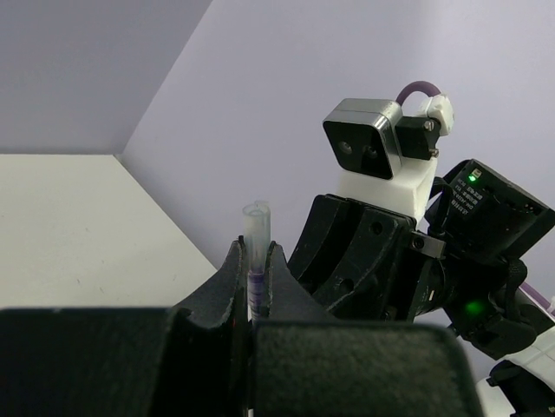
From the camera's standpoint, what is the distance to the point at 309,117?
2.274 feet

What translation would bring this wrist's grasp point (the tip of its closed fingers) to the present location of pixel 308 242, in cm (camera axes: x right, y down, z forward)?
(2.5, 0.1, 4.9)

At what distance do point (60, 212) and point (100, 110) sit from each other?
24.8cm

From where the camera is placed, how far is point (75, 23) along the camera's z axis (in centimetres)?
54.9

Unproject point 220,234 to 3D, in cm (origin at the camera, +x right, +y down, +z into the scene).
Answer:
(-13.2, 5.7, 80.7)

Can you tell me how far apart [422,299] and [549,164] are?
0.521m

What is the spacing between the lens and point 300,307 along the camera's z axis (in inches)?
3.18

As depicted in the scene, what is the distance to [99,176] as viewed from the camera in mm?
743

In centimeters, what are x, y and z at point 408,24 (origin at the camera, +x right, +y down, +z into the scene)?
(23.7, -33.3, 60.3)

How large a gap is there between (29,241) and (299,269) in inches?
20.19

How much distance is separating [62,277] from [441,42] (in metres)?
0.737

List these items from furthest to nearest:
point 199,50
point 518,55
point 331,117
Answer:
point 199,50 → point 518,55 → point 331,117

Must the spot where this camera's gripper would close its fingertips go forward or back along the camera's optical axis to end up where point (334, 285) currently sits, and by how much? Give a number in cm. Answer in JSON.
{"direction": "forward", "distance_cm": 2.5}

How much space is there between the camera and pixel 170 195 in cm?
84.3

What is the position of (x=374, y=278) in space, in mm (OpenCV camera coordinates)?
(50, 35, 174)

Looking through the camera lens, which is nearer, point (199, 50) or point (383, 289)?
point (383, 289)

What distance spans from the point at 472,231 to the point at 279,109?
0.556 metres

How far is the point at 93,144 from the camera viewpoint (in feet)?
2.551

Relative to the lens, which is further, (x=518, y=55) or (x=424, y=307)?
(x=518, y=55)

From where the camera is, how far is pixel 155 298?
1.970ft

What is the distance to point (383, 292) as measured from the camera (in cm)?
17.7

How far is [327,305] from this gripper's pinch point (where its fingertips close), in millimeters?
47

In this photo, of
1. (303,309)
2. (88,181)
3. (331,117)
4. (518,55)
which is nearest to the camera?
(303,309)

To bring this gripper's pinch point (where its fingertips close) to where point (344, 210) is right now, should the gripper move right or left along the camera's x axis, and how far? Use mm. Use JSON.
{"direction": "right", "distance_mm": 46}

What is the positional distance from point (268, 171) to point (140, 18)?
381 mm

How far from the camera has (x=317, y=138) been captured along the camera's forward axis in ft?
2.272

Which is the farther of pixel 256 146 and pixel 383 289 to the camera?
pixel 256 146
